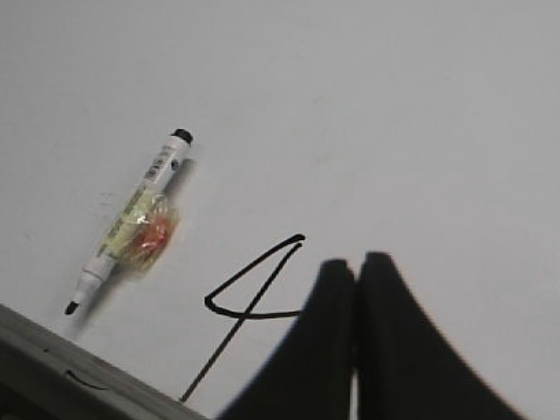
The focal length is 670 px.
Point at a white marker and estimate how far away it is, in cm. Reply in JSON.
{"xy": [117, 238], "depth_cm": 40.5}
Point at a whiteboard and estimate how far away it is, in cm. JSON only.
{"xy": [456, 41], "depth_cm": 45.9}
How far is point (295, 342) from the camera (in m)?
0.09
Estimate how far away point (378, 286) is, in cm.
10.0
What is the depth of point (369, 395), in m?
0.09
